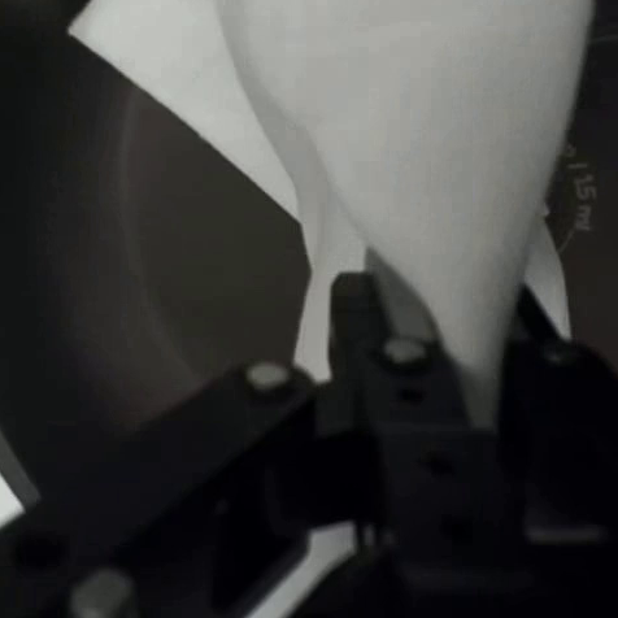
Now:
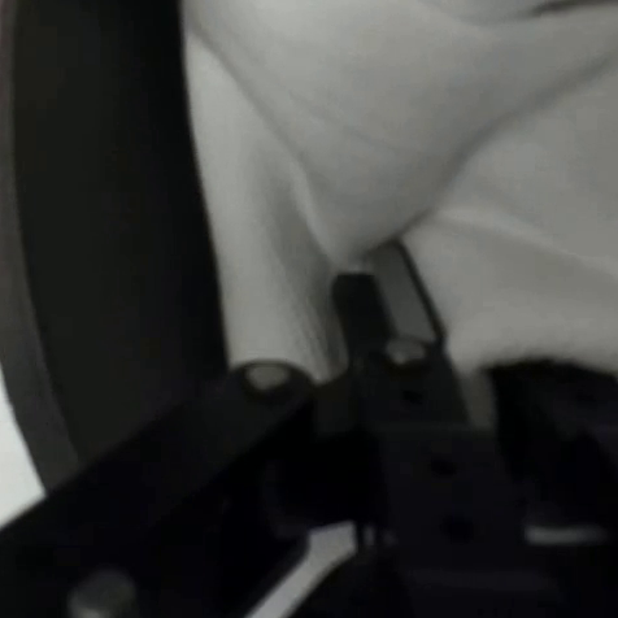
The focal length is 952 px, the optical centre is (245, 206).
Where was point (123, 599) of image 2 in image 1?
on the gripper
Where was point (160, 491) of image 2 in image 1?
on the gripper
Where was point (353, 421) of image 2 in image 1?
on the gripper
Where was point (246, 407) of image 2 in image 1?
on the gripper
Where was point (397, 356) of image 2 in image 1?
on the gripper
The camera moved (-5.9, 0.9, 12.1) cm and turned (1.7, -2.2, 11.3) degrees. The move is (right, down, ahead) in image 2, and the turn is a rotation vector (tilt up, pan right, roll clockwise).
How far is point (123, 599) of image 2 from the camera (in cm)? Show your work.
In image 1: it moves with the camera, so can't triangulate
Estimated depth ≈ 8.6 cm
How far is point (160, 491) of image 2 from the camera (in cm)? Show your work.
In image 1: it moves with the camera, so can't triangulate
Estimated depth ≈ 9.9 cm
